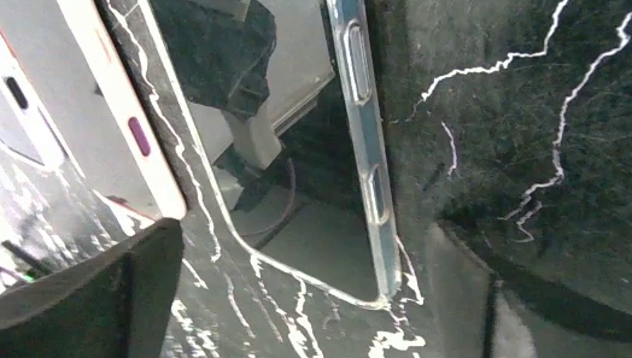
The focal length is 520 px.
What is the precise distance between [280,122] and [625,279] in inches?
3.81

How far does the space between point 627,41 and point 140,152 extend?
18.5 centimetres

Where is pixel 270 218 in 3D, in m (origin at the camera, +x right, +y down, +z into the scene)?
(-0.016, 0.014, 0.188)

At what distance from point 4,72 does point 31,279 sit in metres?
0.436

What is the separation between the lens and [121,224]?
332 mm

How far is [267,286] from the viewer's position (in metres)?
0.248

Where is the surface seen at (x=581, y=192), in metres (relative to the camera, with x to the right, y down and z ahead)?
(0.059, 0.003, 0.114)

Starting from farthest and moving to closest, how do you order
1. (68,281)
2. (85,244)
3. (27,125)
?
1. (85,244)
2. (27,125)
3. (68,281)

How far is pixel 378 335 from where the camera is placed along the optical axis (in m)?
0.210

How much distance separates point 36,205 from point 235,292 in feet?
0.837

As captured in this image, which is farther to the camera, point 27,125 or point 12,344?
point 27,125

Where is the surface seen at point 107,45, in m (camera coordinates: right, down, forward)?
(-0.078, -0.050, 0.196)

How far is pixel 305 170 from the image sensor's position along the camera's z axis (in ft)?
0.515

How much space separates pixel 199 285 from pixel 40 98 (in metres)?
0.131

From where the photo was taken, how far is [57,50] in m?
0.209

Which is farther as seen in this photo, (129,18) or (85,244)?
(85,244)

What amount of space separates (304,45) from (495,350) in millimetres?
80

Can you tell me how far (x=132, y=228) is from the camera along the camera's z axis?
32.2 cm

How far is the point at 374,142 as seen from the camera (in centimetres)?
13.7

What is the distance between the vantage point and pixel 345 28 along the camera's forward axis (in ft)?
0.385

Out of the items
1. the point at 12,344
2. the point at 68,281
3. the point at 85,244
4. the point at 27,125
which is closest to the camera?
the point at 12,344

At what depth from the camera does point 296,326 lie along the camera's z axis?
0.256 meters

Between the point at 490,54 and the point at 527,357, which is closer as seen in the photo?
the point at 527,357
